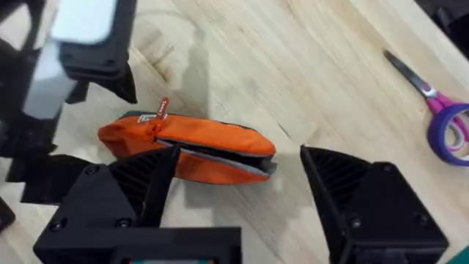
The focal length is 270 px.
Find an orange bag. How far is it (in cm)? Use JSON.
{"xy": [227, 152], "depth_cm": 32.4}
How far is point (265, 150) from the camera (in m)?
0.335
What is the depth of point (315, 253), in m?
0.407
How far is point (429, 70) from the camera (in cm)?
44.4
